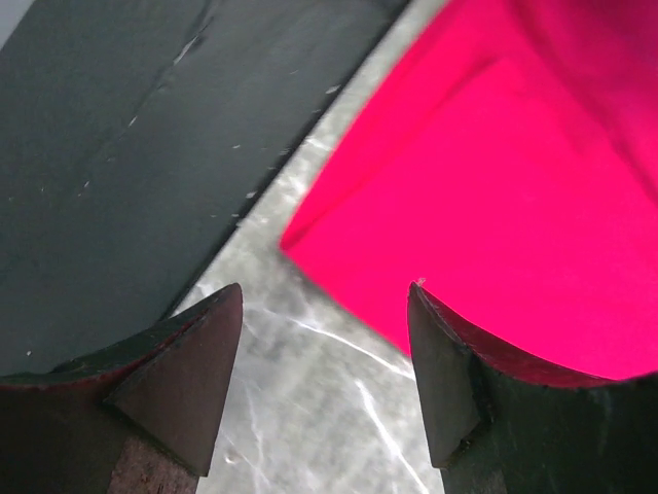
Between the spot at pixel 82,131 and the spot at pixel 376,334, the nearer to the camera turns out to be the spot at pixel 82,131.
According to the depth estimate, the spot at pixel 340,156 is twenty centimetres from the camera.
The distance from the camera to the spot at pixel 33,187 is eighteen centimetres.
